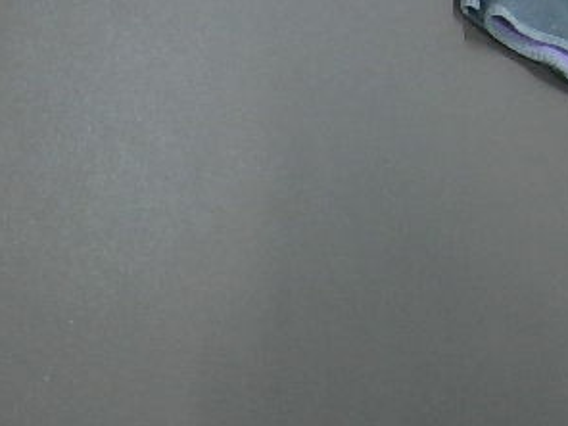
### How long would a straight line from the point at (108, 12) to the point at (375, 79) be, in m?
0.127 meters.

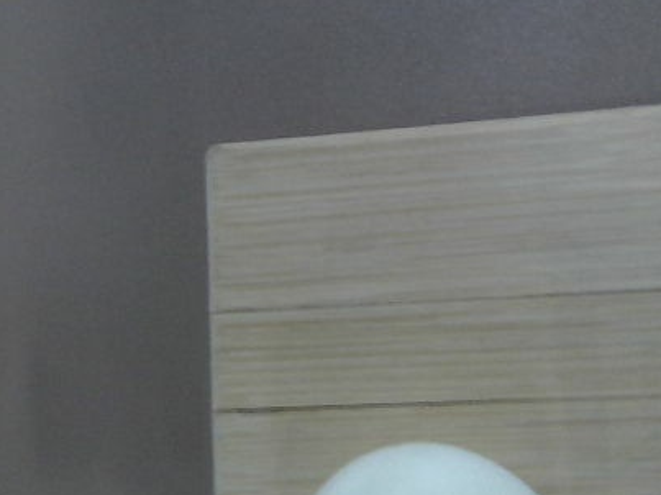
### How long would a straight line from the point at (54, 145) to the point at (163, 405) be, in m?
0.079 meters.

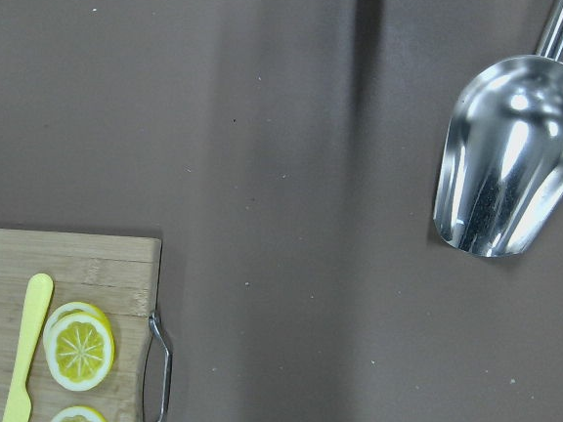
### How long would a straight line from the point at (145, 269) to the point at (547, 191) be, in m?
0.317 meters.

